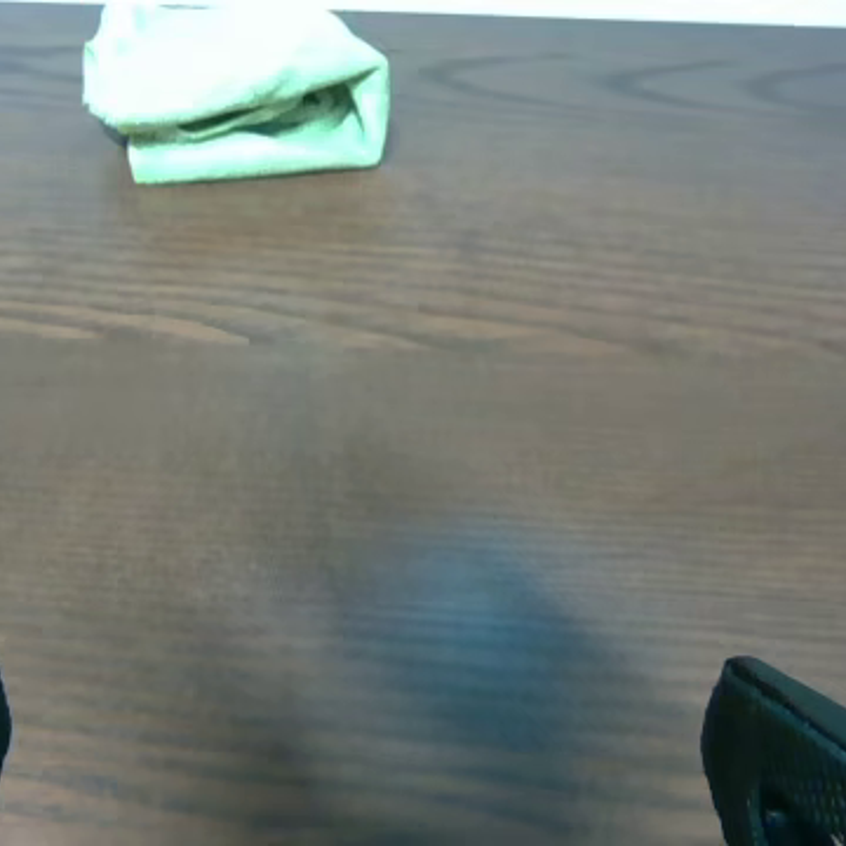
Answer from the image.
- required lateral move for the lime-green cloth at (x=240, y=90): Left
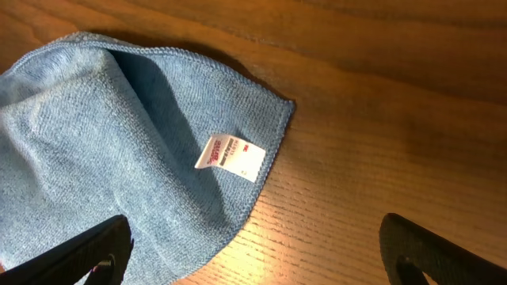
- required lateral move for the cloth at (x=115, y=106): Left
